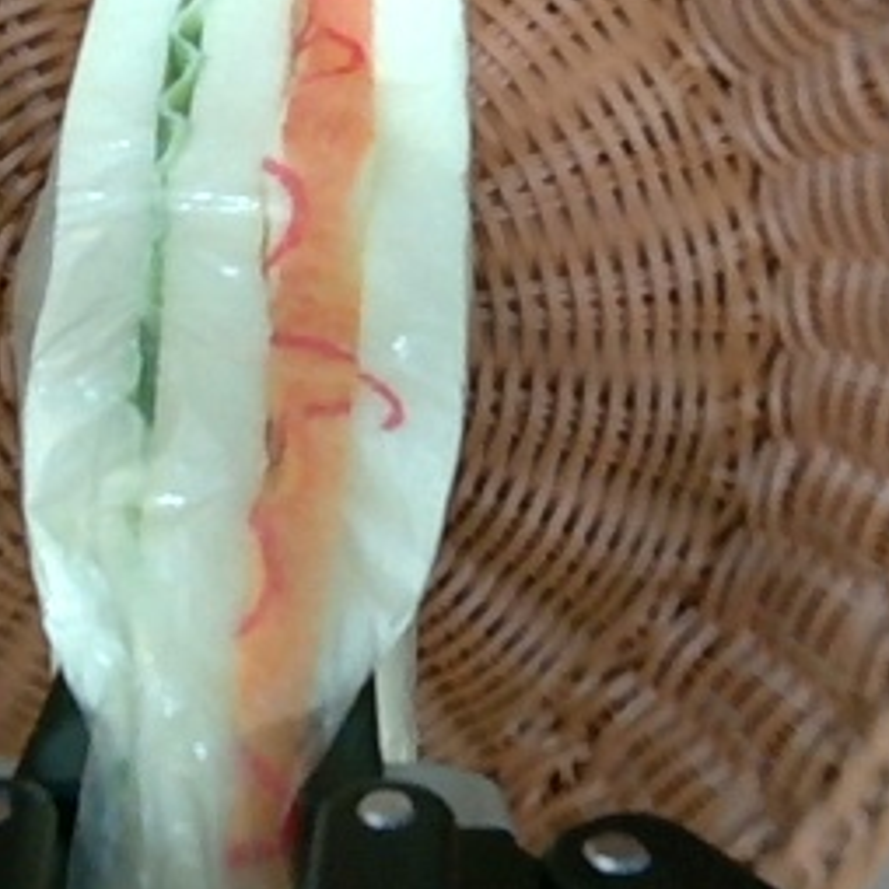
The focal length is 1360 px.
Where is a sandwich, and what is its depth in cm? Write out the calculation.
Pixel: (253, 358)
Endpoints: (22, 465), (456, 465)
Size in the image = 456 − 22 = 434 px
Physical size ≈ 4.6 cm
Distance = focal length × physical size / size in the image = 1360 × 4.6 / 434 = 14.4 cm
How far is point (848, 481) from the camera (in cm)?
23.8
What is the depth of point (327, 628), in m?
0.138
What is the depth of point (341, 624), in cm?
13.9
